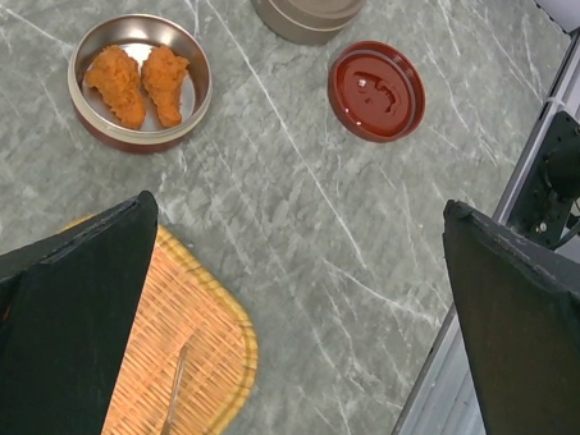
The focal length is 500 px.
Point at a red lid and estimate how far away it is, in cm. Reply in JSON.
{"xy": [375, 86], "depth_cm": 56.8}
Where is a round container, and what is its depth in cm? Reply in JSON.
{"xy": [136, 32], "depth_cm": 43.9}
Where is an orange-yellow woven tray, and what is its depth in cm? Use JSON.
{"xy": [185, 306], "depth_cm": 40.9}
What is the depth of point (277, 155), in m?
0.500
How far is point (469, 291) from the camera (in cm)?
12.4
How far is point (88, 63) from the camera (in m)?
0.418
